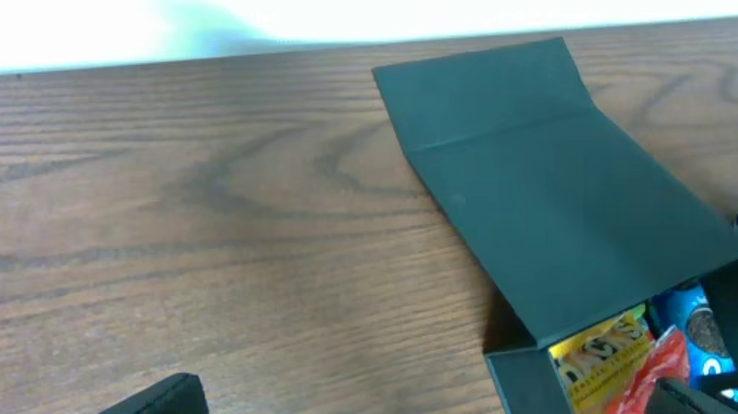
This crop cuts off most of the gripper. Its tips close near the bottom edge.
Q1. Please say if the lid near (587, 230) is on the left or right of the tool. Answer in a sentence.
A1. From the hand's current position, the lid near (587, 230) is to the right.

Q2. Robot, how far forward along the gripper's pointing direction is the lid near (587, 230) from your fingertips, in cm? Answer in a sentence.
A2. Moving straight along its axis, the tool tip reaches the level of the lid near (587, 230) after 23.6 centimeters.

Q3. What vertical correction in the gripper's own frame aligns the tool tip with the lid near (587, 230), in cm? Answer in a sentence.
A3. The up/down move of the end effector in its own frame that lines it up with the lid near (587, 230) is 7.7 centimeters down.

